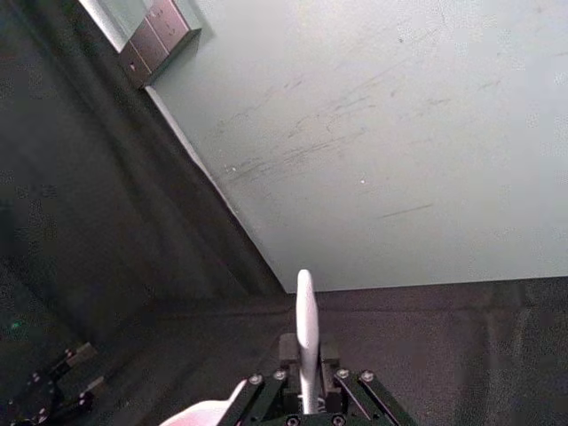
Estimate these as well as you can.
Prompt: How far would I have to move to get from the spoon handle at (305, 342) to point (272, 128) in a straight line? Report lengths in centimetres. Tell me briefly.
Response: It comes to 68.3 cm.

Prompt: Say which is more distant from the camera: point (257, 108) or the spoon handle at (305, 342). Tell me briefly.
Response: I think point (257, 108).

Prompt: What distance is point (133, 36) from the camera at? Report lengths in centimetres. Tell me briefly.
Response: Roughly 78.5 cm from the viewpoint.

Prompt: What's the range from the camera to point (460, 200)? Report lengths in centimetres. Tell me briefly.
Response: 64.9 cm.

Prompt: So how far away from us is point (272, 128) in this picture? Report lengths in centimetres. Tell me briefly.
Response: Somewhere near 78.2 cm.

Prompt: Camera-to-point (351, 386) range? Report lengths in centimetres. Tell me briefly.
Response: Point (351, 386) sits about 12.2 cm away.

